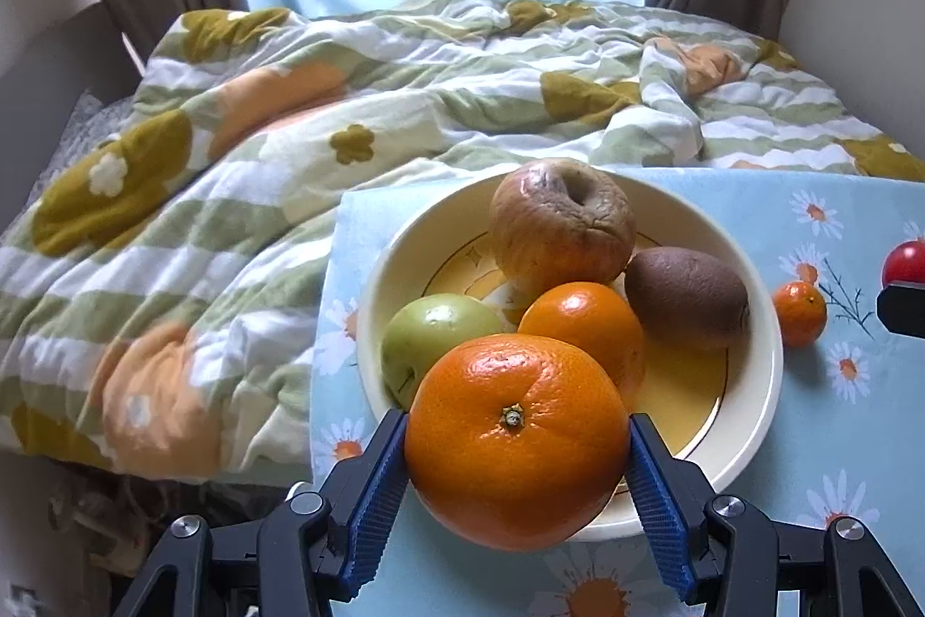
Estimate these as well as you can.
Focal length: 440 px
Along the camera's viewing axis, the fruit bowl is 196 mm out.
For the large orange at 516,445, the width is 54 mm.
